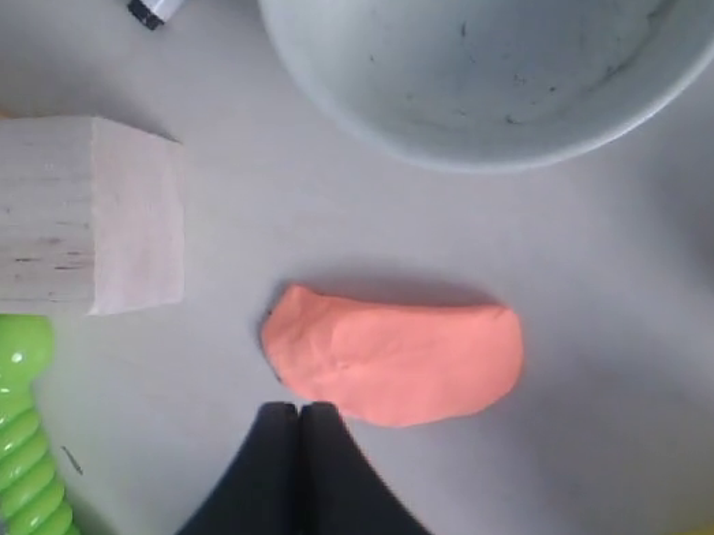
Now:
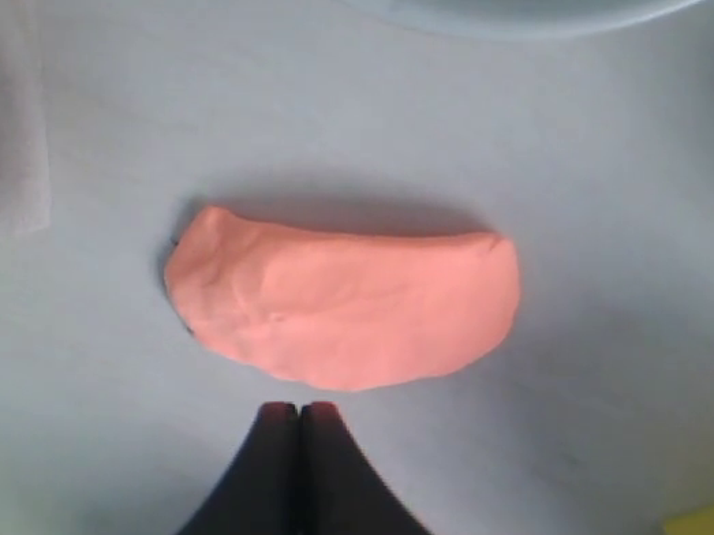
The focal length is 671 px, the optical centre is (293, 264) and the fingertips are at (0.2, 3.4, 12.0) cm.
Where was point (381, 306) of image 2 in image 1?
[418, 357]
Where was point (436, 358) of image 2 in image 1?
[461, 400]
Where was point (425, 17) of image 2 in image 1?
[428, 158]
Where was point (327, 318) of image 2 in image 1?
[378, 367]
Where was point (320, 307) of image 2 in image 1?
[373, 358]
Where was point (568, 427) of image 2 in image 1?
[569, 461]
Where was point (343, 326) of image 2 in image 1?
[390, 373]
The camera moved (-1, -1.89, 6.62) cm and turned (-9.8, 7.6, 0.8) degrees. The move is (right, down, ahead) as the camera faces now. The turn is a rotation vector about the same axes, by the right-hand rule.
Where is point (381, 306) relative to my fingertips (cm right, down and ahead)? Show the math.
Same point in image 1: (418, 357)
Lens distortion: small
With the camera's turn undone = (418, 357) rotated by (9.8, -7.6, -0.8) degrees = (327, 240)
Shift in y = 240 - 306 = -66 px
Pixels from centre = 240 - 264 = -24 px
Depth = (focal length * move down - pixels from centre * move ahead) / shift = (671 * (-1.89) - (-24) * 6.62) / (-66) = (-1268.19 - (-158.88)) / (-66) = -1109.31 / (-66) = 16.8 cm
Right of the camera = (x - centre x) * depth / focal length = (381 - 293) * 16.8 / 671 = 2.2 cm
Down from the camera = (y - centre y) * depth / focal length = (306 - 264) * 16.8 / 671 = 1.1 cm
Offset = (right, down, depth) - fingertips = (2.2, 1.1, 16.8) - (0.2, 3.4, 12.0) = (2.0, -2.3, 4.8) cm
Would the fingertips close on that exact spot? no
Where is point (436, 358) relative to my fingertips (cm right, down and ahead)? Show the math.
Same point in image 1: (461, 400)
Lens distortion: small
With the camera's turn undone = (461, 400) rotated by (9.8, -7.6, -0.8) degrees = (367, 280)
Shift in y = 280 - 358 = -78 px
Pixels from centre = 280 - 264 = 16 px
Depth = (focal length * move down - pixels from centre * move ahead) / shift = (671 * (-1.89) - 16 * 6.62) / (-78) = (-1268.19 - 105.92) / (-78) = -1374.11 / (-78) = 17.6 cm
Right of the camera = (x - centre x) * depth / focal length = (436 - 293) * 17.6 / 671 = 3.8 cm
Down from the camera = (y - centre y) * depth / focal length = (358 - 264) * 17.6 / 671 = 2.5 cm
Offset = (right, down, depth) - fingertips = (3.8, 2.5, 17.6) - (0.2, 3.4, 12.0) = (3.6, -0.9, 5.6) cm
Would the fingertips close on that exact spot? no
